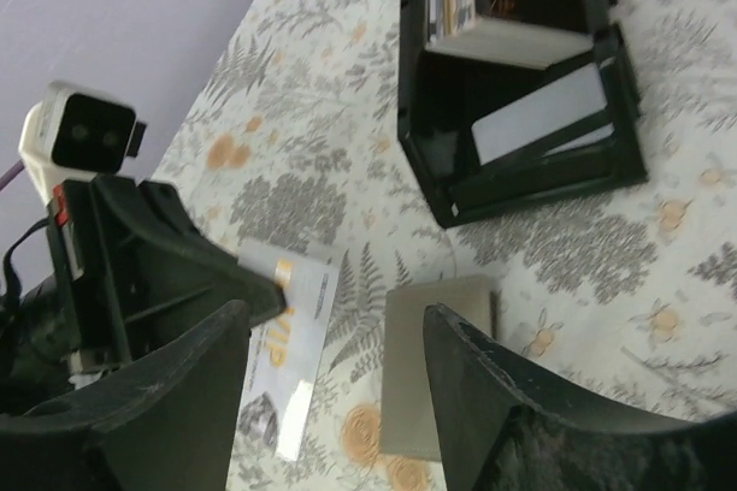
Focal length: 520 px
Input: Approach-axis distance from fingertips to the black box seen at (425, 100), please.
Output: 202 mm.
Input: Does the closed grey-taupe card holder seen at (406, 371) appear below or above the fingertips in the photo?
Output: Below.
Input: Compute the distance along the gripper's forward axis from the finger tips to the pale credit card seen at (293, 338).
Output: 30 mm.
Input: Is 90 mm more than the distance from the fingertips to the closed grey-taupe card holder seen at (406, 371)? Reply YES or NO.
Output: NO.
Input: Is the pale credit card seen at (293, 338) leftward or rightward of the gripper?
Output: Left.
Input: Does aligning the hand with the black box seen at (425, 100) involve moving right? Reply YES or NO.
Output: YES.
